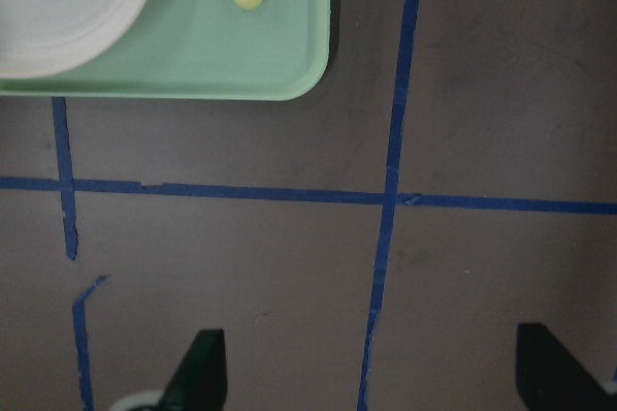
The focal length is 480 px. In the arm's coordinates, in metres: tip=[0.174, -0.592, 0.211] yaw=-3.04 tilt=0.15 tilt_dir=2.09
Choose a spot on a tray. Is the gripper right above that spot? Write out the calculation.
Tray: pixel (191, 44)
Where the gripper would land: (332, 176)
Gap right in the picture ≈ -0.094 m
Gap up in the picture ≈ 0.099 m
Picture right, in the arm's axes = (cos(yaw), sin(yaw)) = (cos(-3.04), sin(-3.04)) = (-0.995, -0.101)
Picture up, in the arm's axes = (-sin(yaw), cos(yaw)) = (0.101, -0.995)
Move = gap right × picture right + gap up × picture up = -0.094 × (-0.995, -0.101) + 0.099 × (0.101, -0.995) = (0.104, -0.089) m
New position = tip + move = (0.174, -0.592) + (0.104, -0.089) = (0.278, -0.681) m
Distance to move = √(0.104² + (-0.089)²) = 0.137 m
Lined up (within 0.02 m)? 0.137 ≥ 0.02, so no
